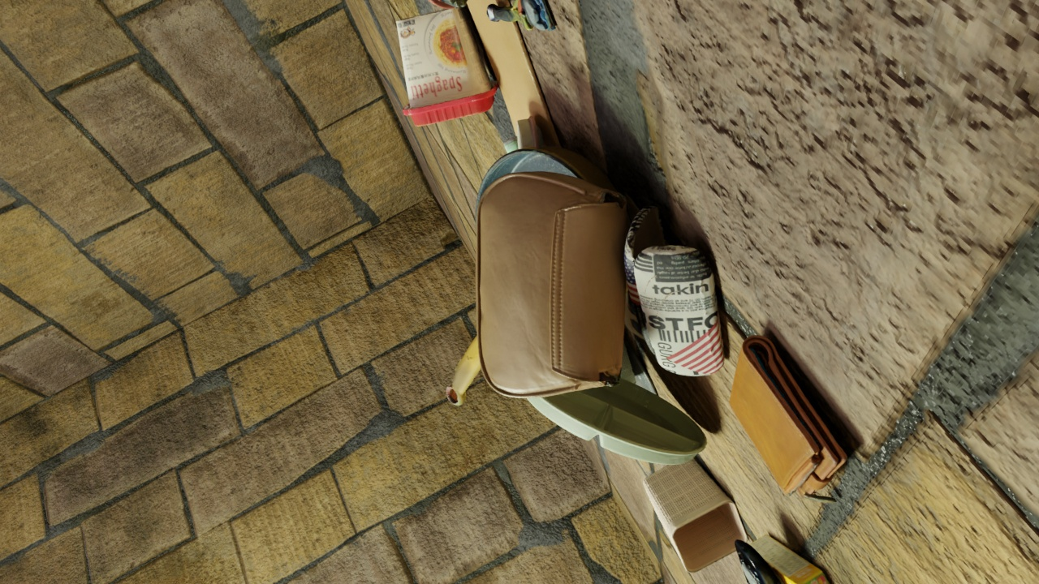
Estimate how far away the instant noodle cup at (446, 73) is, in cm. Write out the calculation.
Opposite edges: (430, 13), (454, 119)
Physical size ~ 13.4 cm
Size in pixels = sqrt((454 - 430)**2 + (119 - 13)**2) = 109 px
Focal length ~ 740 px
Depth = focal length * physical size / size in pixels = 740 * 13.4 / 109 = 91.0 cm
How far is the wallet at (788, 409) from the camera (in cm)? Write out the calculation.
Opposite edges: (739, 352), (826, 485)
Physical size ~ 12.1 cm
Size in pixels = sqrt((826 - 739)**2 + (485 - 352)**2) = 159 px
Depth = focal length * physical size / size in pixels = 740 * 12.1 / 159 = 56.3 cm
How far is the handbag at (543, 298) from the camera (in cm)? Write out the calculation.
Opposite edges: (547, 172), (540, 397)
Physical size ~ 20.4 cm
Size in pixels = sqrt((547 - 540)**2 + (397 - 172)**2) = 225 px
Depth = focal length * physical size / size in pixels = 740 * 20.4 / 225 = 67.1 cm
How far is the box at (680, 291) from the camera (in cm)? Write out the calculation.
Opposite edges: (655, 208), (678, 375)
Physical size ~ 14.6 cm
Size in pixels = sqrt((678 - 655)**2 + (375 - 208)**2) = 169 px
Depth = focal length * physical size / size in pixels = 740 * 14.6 / 169 = 63.9 cm
